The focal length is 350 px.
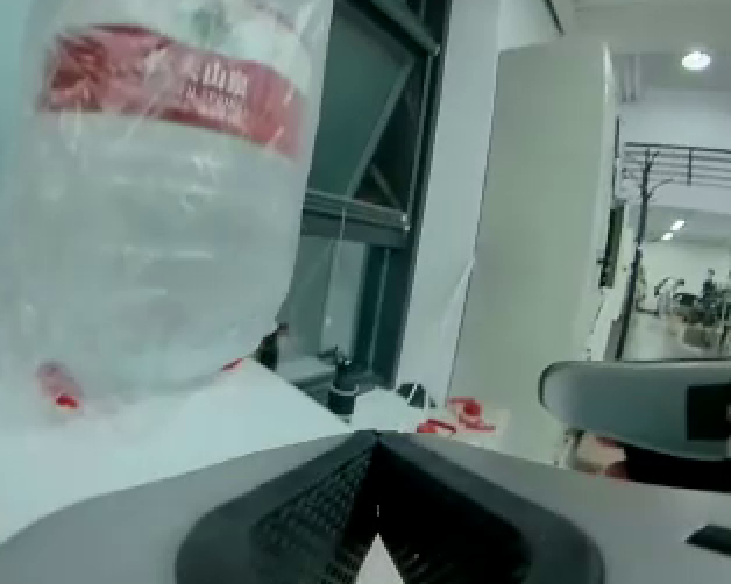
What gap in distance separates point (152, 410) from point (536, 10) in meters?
2.253

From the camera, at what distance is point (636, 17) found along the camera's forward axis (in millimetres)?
1384

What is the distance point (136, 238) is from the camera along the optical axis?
0.186 metres

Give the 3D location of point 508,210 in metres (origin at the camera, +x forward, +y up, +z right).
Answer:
(1.187, 0.288, 0.515)

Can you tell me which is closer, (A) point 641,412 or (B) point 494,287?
(A) point 641,412

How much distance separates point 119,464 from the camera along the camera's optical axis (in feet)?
0.663

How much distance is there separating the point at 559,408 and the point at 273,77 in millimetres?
264

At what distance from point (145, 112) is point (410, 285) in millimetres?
1314

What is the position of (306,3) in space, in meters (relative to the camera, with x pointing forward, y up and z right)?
(0.226, 0.229, -0.049)

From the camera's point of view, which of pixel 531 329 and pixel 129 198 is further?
pixel 531 329

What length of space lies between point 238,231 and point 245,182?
0.035 meters

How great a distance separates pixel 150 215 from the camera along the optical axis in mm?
187

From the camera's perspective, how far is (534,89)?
1.091 metres

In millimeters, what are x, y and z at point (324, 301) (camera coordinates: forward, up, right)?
(1717, -47, -199)

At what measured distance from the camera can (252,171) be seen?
0.757 feet

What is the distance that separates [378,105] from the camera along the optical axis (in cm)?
138.0

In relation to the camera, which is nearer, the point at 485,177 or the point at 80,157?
the point at 80,157

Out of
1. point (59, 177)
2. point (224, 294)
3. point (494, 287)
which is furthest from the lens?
point (494, 287)

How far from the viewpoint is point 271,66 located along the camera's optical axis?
0.707 ft

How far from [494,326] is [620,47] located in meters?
1.965

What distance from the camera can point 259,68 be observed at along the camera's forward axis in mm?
208

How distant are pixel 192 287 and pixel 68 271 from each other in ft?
0.257

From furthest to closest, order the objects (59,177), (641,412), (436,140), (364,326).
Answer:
1. (364,326)
2. (436,140)
3. (59,177)
4. (641,412)
